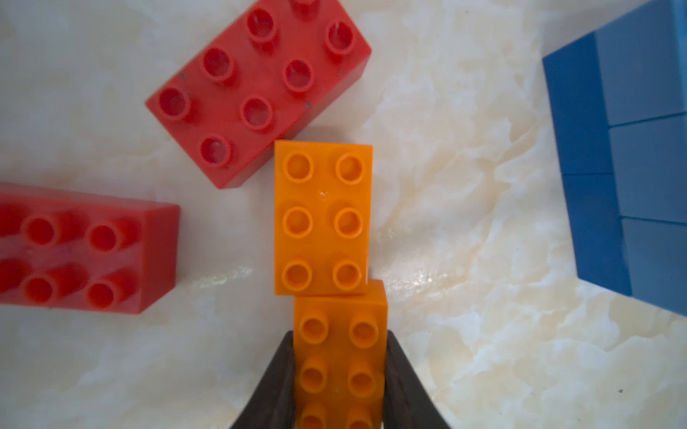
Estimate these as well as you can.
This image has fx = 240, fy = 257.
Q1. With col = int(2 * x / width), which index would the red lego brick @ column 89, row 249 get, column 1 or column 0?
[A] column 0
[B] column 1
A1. [A] column 0

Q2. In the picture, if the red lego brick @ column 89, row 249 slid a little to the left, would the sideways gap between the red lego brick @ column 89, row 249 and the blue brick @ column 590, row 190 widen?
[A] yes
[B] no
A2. [A] yes

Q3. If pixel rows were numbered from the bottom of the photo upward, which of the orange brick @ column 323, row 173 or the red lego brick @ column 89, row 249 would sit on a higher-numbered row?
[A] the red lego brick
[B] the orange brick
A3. [B] the orange brick

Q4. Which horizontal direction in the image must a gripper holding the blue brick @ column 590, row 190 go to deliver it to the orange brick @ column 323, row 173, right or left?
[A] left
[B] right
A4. [A] left

